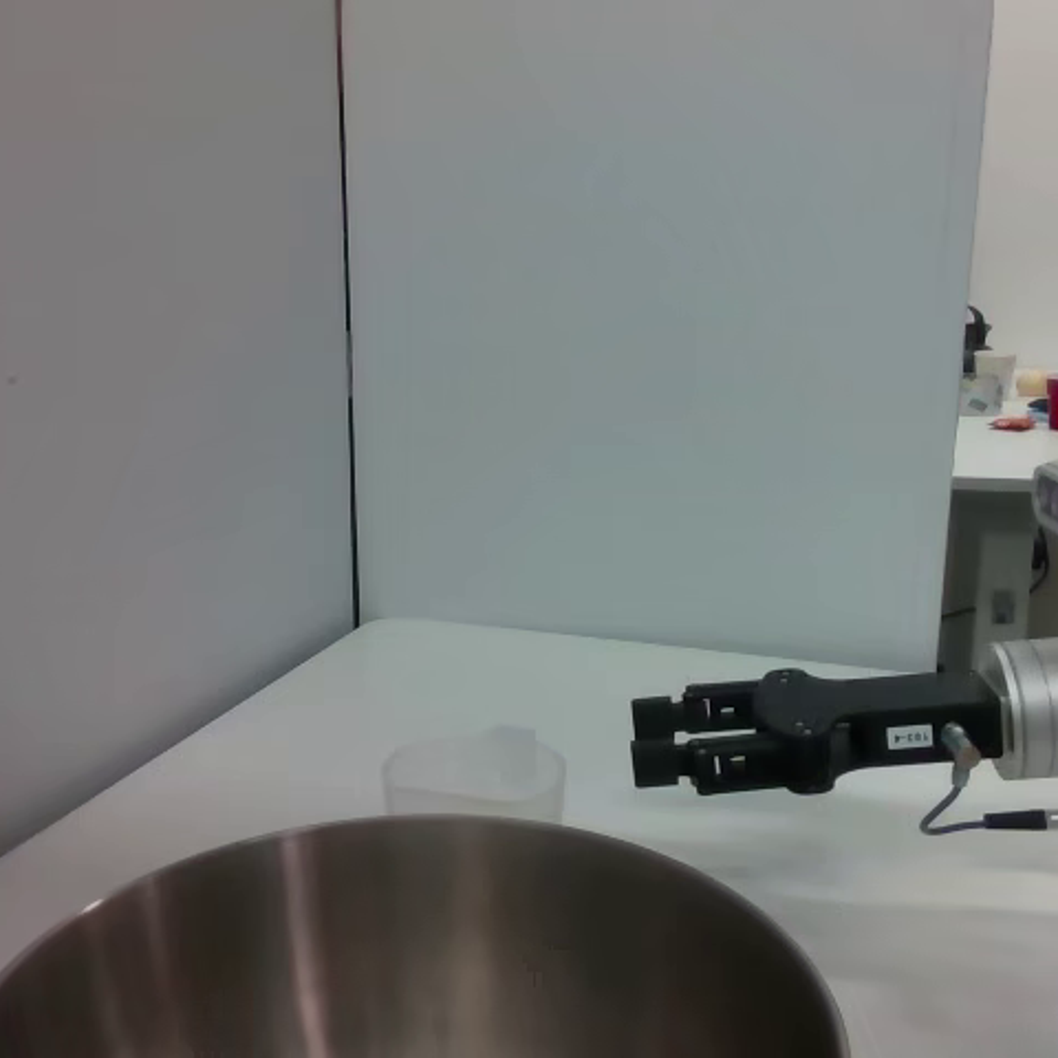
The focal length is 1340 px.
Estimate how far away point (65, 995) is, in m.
0.369
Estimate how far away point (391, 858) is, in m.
0.443
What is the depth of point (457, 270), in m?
0.874
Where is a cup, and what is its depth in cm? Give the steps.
Location: (472, 776)
Edges: (384, 766), (565, 776)
Span in pixels = sqrt((565 - 384)^2 + (776 - 766)^2) = 181 px
True span: about 7.1 cm
Distance = focal length * true span / span in pixels = 1340 * 7.1 / 181 = 52.6 cm
